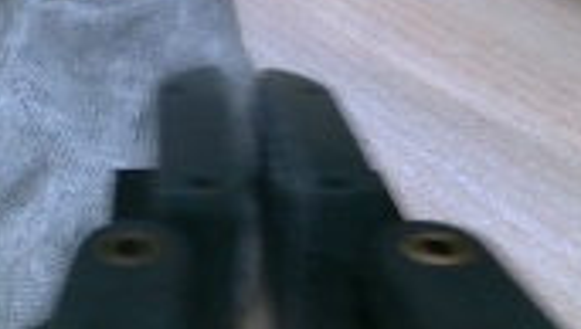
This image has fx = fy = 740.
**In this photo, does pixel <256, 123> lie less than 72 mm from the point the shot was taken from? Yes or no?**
No

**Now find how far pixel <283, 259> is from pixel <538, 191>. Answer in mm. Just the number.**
52

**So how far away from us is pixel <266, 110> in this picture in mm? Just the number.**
94

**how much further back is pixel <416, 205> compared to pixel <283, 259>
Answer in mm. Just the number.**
37

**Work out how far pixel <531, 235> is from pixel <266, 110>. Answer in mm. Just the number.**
47

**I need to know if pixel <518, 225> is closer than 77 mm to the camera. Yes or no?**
No

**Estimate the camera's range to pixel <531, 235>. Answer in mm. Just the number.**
117

